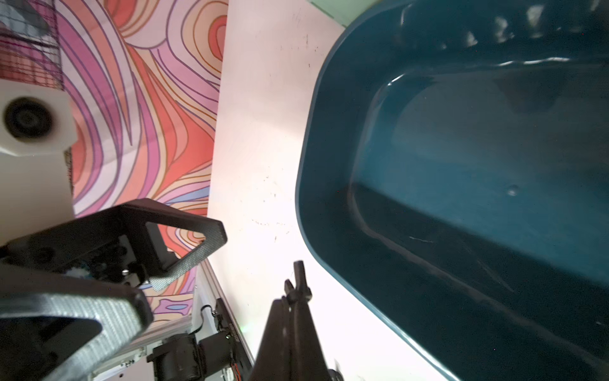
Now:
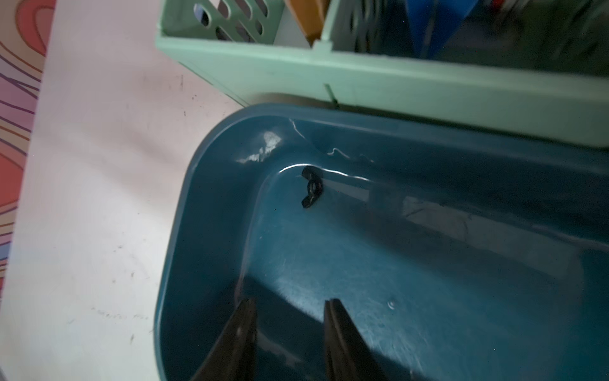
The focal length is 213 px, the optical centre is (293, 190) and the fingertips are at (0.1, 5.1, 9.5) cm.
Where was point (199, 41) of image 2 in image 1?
out of view
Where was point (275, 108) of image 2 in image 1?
[385, 3]
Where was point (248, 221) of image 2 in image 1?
[359, 136]
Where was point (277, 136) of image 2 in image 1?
[384, 42]
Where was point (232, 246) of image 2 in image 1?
[345, 155]
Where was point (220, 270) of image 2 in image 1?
[336, 172]
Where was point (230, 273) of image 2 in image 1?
[342, 179]
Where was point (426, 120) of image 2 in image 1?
out of view
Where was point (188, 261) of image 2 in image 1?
[315, 157]
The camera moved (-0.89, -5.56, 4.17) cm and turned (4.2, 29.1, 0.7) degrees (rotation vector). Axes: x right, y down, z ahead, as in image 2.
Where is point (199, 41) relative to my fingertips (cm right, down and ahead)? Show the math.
Same point in image 1: out of view, so can't triangulate
Depth by eye: about 8.8 cm
Right of the camera: about -3.9 cm
Down from the camera: about -5.7 cm
From the fingertips = (right, down, depth) - fingertips = (-3.9, -5.7, 8.8) - (0.1, 5.1, 9.5) = (-4.0, -10.8, -0.7) cm
Is that point where the fingertips would close? no
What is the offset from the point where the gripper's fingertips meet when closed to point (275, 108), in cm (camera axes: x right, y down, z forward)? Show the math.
Same point in image 1: (385, 3)
Lens distortion: small, but non-square pixels can throw off triangulation
Depth by eye: about 10.2 cm
Right of the camera: about -0.9 cm
Down from the camera: about -3.7 cm
From the fingertips = (right, down, depth) - fingertips = (-0.9, -3.7, 10.2) - (0.1, 5.1, 9.5) = (-1.0, -8.8, 0.7) cm
Is that point where the fingertips would close? no
